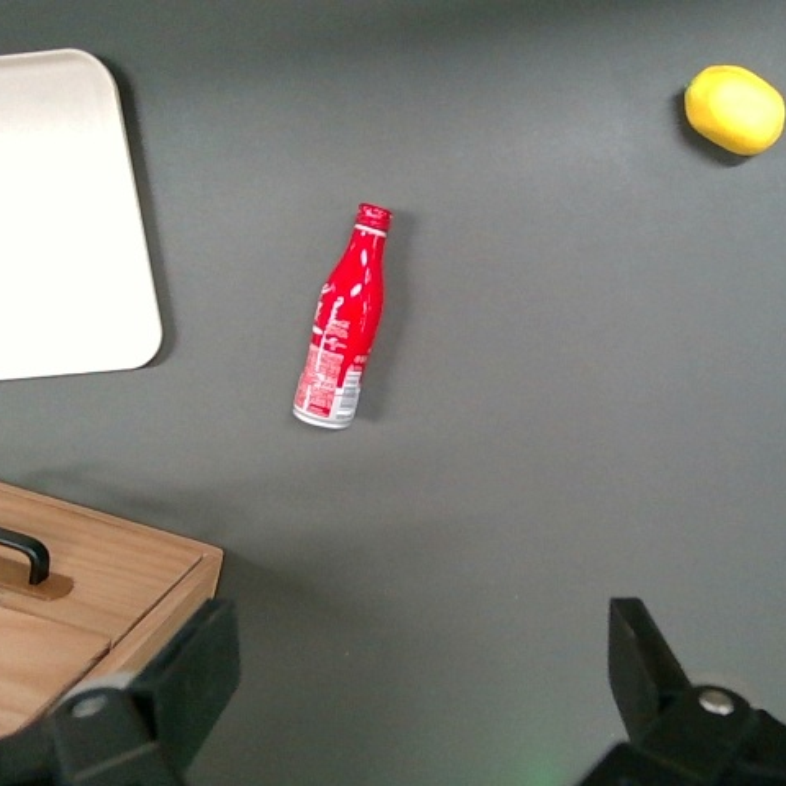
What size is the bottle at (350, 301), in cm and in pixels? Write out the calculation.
Real size ≈ 19.2 cm
Edges: (319, 428), (375, 205)
Size in pixels = √((375 − 319)² + (428 − 205)²) = 230 px
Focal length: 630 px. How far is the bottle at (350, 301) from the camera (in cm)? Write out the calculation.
Distance from the camera = focal length × real size ÷ size in pixels = 630 × 19.2 ÷ 230 = 52.6 cm
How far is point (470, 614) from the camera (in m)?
0.615
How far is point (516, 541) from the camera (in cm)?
59.9
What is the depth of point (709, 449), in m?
0.578
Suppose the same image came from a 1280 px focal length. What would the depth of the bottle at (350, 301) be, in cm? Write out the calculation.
Distance from the camera = focal length × real size ÷ size in pixels = 1280 × 19.2 ÷ 230 = 106.9 cm
